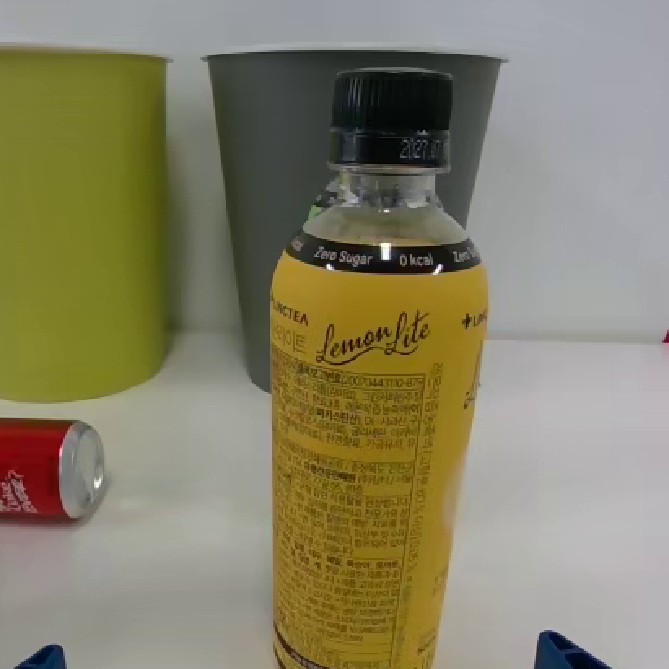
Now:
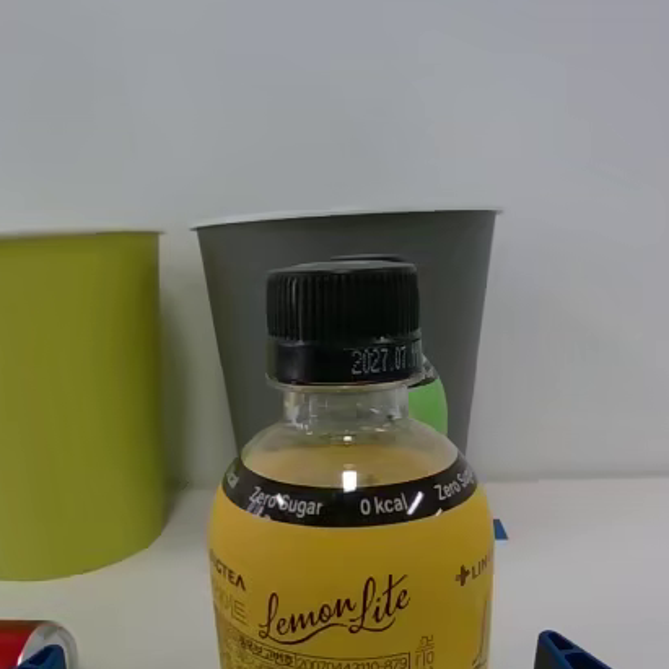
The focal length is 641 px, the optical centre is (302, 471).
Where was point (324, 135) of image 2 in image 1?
out of view
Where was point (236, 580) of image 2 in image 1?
[301, 318]
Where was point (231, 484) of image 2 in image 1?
[297, 248]
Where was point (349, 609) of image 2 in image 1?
[386, 335]
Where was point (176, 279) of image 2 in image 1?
[177, 114]
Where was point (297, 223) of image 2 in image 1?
[312, 56]
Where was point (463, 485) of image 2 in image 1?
[471, 255]
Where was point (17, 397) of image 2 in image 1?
[32, 222]
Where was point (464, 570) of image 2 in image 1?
[468, 317]
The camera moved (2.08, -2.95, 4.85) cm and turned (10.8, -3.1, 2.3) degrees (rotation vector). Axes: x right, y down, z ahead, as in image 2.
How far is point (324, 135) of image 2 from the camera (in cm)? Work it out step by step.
In image 1: out of view, so can't triangulate
Depth ≈ 49.2 cm
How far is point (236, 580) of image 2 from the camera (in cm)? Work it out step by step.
In image 1: (301, 318)
Lens distortion: small
Without the rotation = (301, 318) rotated by (-10.8, 3.1, -2.3) degrees = (332, 441)
Shift in y = 441 - 580 = -139 px
Pixels from centre = 441 - 471 = -30 px
Depth = (focal length × move down - pixels from centre × move ahead) / shift = (641 × (-2.95) - (-30) × 4.85) / (-139) = (-1890.95 - (-145.5)) / (-139) = -1745.45 / (-139) = 12.6 cm
